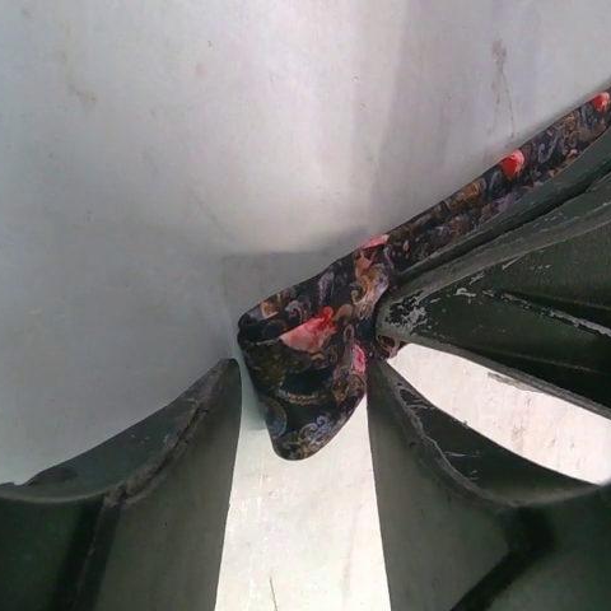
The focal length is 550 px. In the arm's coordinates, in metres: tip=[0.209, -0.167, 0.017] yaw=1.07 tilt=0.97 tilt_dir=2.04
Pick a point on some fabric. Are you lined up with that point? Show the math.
Fabric: pixel (308, 337)
Spot straight below the gripper: (294, 371)
Offset right in the picture ≈ 0.001 m
Offset up in the picture ≈ 0.010 m
Picture right, in the arm's axes = (cos(yaw), sin(yaw)) = (cos(1.07), sin(1.07)) = (0.480, 0.877)
Picture up, in the arm's axes = (-sin(yaw), cos(yaw)) = (-0.877, 0.480)
Move = offset right × picture right + offset up × picture up = 0.001 × (0.480, 0.877) + 0.010 × (-0.877, 0.480) = (-0.008, 0.006) m
Goal = tip + move = (0.209, -0.167) + (-0.008, 0.006) = (0.201, -0.161) m
Distance to move = √((-0.008)² + 0.006²) = 0.010 m
Lined up (within 0.02 m)? 0.010 < 0.02, so yes
